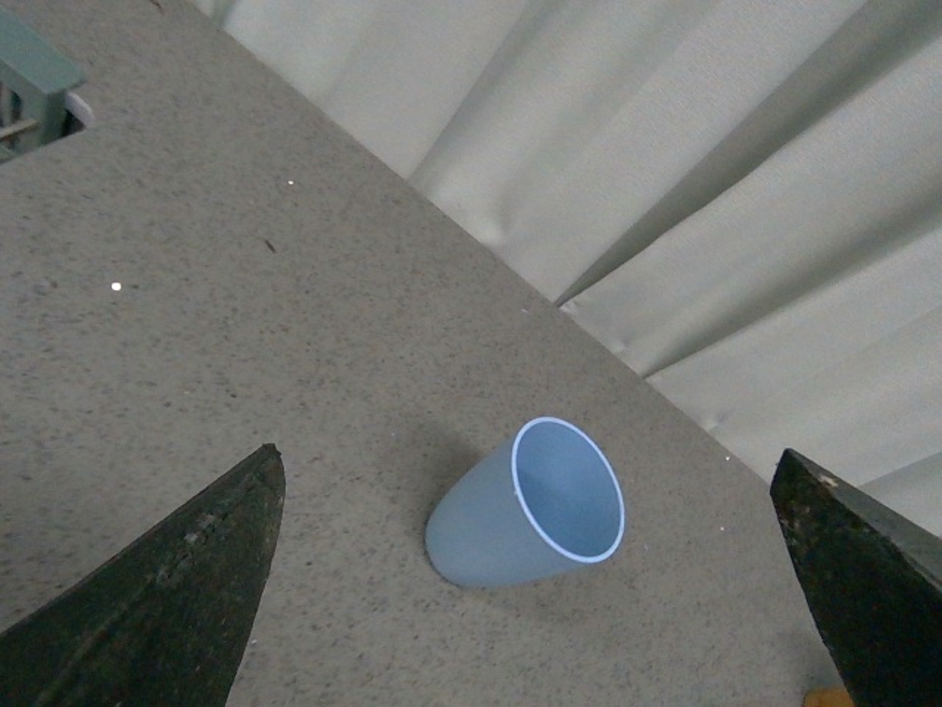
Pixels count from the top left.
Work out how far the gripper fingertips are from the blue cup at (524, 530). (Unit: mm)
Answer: Roughly 193 mm.
